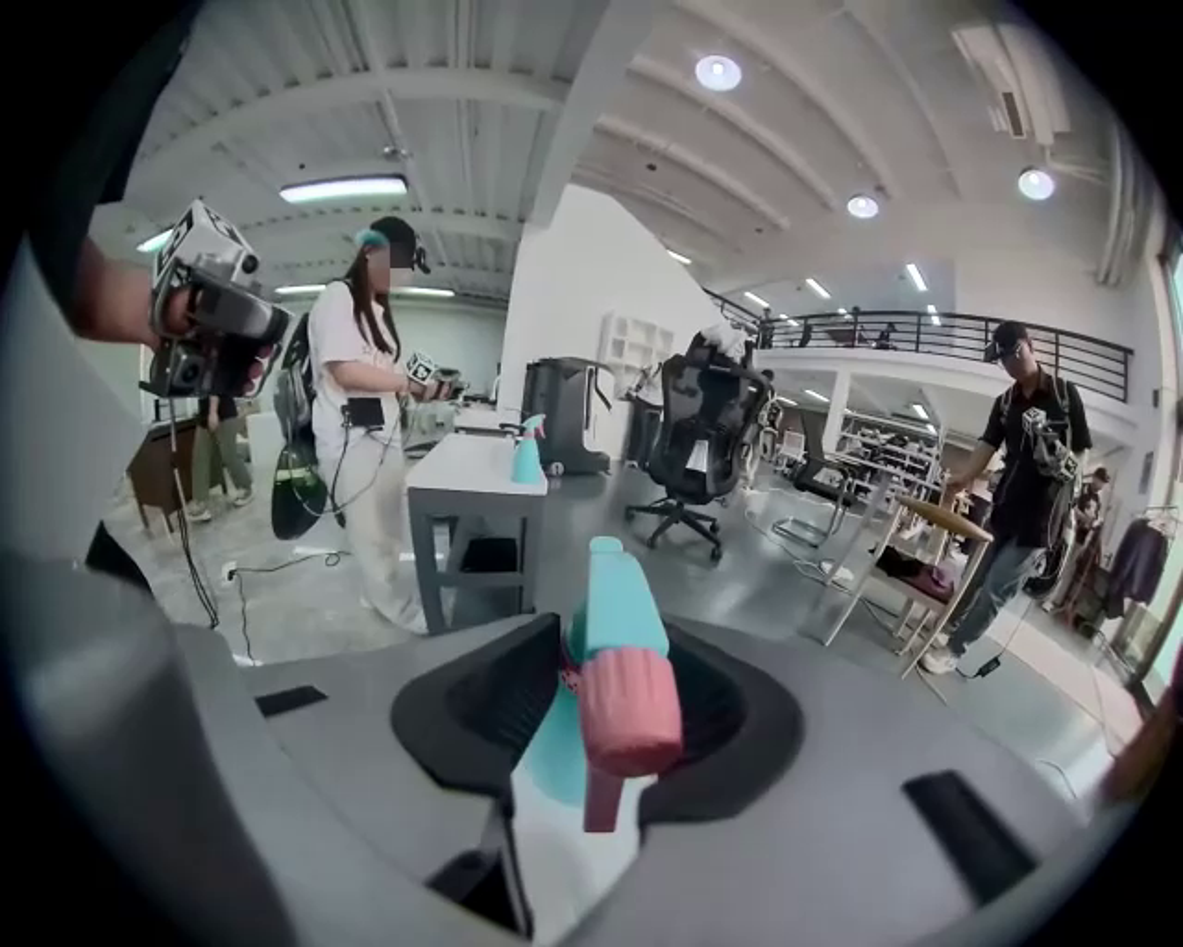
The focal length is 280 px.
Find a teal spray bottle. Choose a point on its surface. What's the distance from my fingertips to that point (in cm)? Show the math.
Where the fingertips would meet: pixel (579, 605), depth ≈ 10.7 cm
Teal spray bottle: pixel (527, 465), depth ≈ 84.0 cm
Forward = object depth - fingertip depth = 84.0 - 10.7 = 73.3 cm
Right of the fingertips ≈ -20.5 cm
Down from the fingertips ≈ -8.1 cm
Distance = √(forward² + right² + down²) = √(73.3² + (-20.5)² + (-8.1)²) = 76.5 cm
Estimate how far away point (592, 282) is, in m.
3.197
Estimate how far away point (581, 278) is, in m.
3.117
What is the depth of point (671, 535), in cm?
185.6
